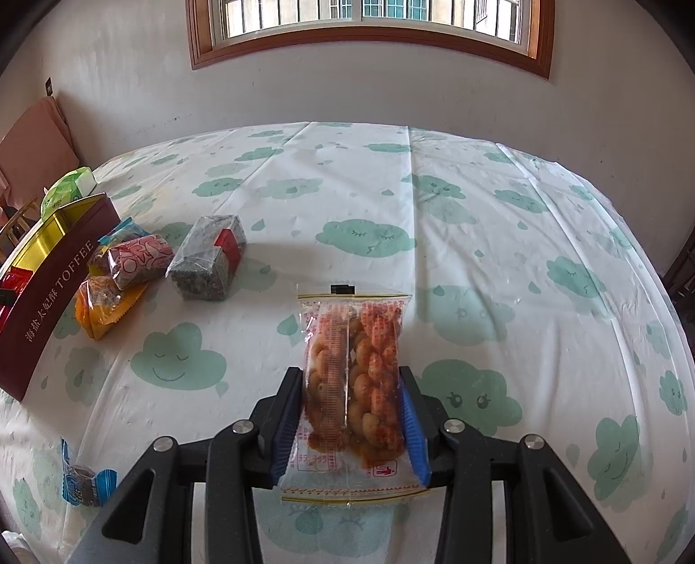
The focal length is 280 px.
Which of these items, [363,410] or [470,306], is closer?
[363,410]

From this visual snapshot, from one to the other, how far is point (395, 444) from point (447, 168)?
1.033 ft

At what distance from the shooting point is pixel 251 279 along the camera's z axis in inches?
6.91

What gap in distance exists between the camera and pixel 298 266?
0.18 m

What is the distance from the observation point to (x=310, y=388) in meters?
0.11

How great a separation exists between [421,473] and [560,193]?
1.358 ft

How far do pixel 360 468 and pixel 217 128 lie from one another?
1.47 meters

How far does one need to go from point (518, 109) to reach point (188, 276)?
1.22 m

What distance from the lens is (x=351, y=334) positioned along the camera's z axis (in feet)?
0.40

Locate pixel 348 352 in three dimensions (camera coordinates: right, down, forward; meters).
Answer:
(0.001, 0.030, 0.115)

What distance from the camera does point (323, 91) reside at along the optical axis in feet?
3.06

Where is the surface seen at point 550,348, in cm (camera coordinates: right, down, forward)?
(12.6, 3.9, 13.4)

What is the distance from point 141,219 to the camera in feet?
0.82

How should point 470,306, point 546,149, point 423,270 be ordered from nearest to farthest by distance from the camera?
point 470,306 < point 423,270 < point 546,149

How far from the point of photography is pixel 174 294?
0.549 feet

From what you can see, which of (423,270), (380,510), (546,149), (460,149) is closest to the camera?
(380,510)

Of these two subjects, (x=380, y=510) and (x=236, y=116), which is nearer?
(x=380, y=510)

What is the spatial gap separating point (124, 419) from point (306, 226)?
0.19 meters

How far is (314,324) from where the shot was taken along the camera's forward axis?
12.9 centimetres

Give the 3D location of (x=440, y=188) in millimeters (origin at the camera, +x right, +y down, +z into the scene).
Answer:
(96, -98, 264)

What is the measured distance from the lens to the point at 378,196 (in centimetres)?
24.8

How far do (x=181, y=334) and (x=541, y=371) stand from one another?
21.6 centimetres

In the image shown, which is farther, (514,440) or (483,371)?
(483,371)
